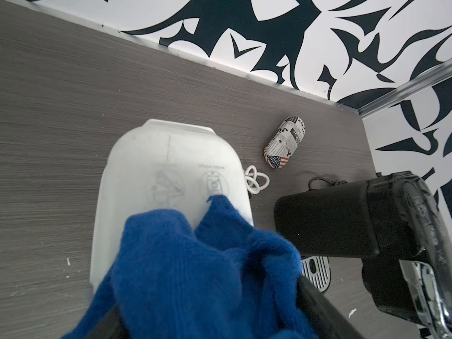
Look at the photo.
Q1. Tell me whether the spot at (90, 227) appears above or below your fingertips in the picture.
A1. above

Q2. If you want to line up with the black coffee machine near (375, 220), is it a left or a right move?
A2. right

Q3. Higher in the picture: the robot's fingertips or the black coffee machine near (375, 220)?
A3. the black coffee machine near (375, 220)

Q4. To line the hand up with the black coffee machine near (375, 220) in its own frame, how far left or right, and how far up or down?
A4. right by 22.2 cm; down by 9.5 cm

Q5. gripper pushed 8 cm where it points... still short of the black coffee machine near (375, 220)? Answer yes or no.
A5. yes

